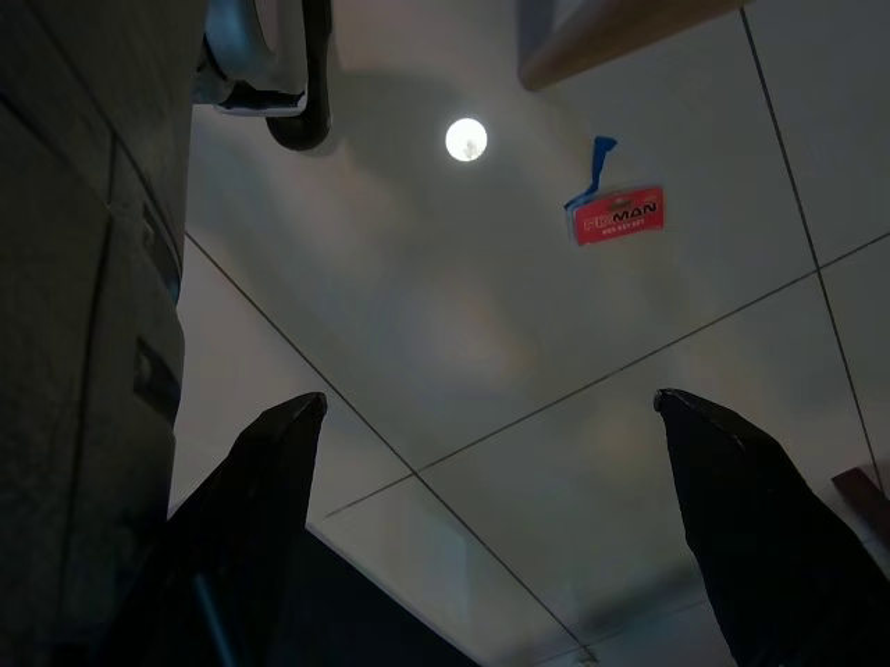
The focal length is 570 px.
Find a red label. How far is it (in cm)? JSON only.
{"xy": [622, 214], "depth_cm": 59.2}
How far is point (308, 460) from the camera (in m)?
0.100
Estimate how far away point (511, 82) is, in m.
0.524
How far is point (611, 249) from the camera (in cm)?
60.9
